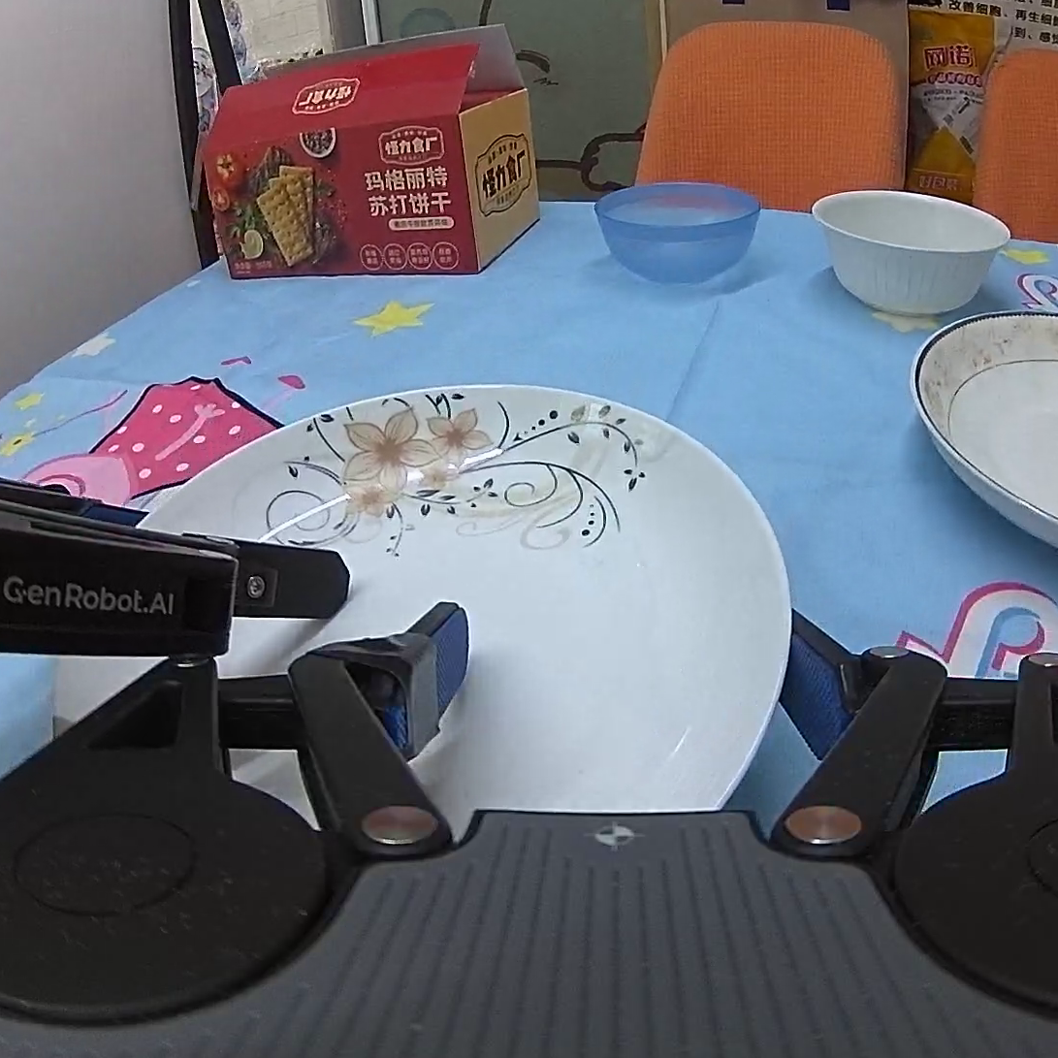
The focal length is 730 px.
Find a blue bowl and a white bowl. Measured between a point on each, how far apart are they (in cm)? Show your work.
Blue bowl: at (677, 229), depth ~ 38.8 cm
White bowl: at (910, 258), depth ~ 34.0 cm
Difference across the image ~ 11.8 cm
Depth difference = 38.8 - 34.0 = 4.8 cm
Straight-line distance = sqrt(difference across the image**2 + depth difference**2) = sqrt(11.8**2 + 4.8**2) = 12.7 cm
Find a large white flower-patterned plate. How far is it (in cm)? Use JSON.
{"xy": [541, 563], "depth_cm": 17.7}
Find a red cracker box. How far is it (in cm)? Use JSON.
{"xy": [367, 185], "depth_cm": 44.9}
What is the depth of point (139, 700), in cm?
7.0
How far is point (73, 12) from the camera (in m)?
0.465
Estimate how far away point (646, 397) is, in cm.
32.1
